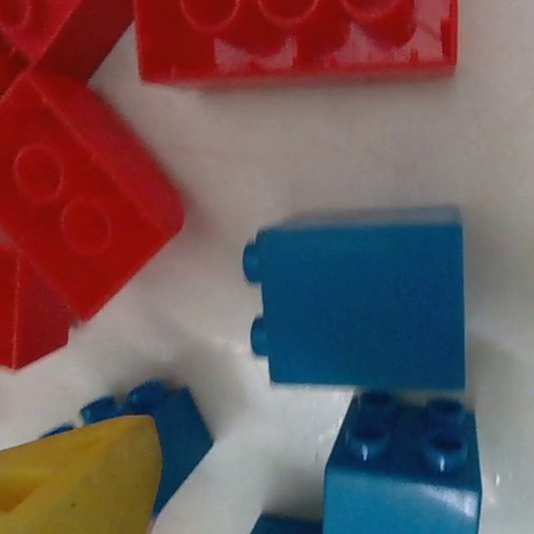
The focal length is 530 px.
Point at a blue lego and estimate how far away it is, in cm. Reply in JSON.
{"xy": [361, 284], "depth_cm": 9.7}
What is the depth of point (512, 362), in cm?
12.6
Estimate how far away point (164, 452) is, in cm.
12.7
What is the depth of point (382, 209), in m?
0.125
